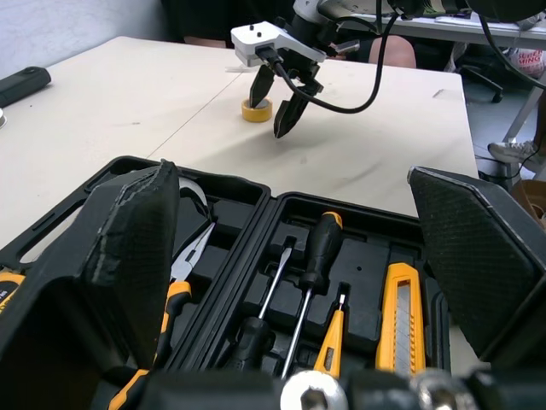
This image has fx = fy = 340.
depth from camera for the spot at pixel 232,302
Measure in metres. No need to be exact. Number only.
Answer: 0.24
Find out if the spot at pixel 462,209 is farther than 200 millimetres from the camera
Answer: no
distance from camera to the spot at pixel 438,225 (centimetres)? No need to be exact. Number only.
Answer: 8
